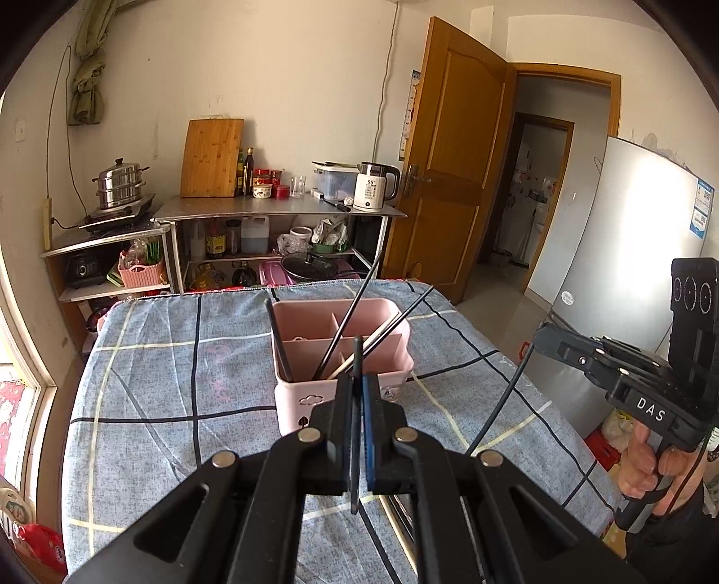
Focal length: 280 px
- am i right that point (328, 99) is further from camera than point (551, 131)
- No
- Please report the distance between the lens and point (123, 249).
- Approximately 0.91m
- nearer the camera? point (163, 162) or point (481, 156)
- Point (163, 162)
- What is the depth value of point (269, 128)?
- Approximately 1.21m
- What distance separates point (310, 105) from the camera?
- Approximately 1.22m
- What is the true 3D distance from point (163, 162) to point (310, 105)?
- Approximately 0.86m
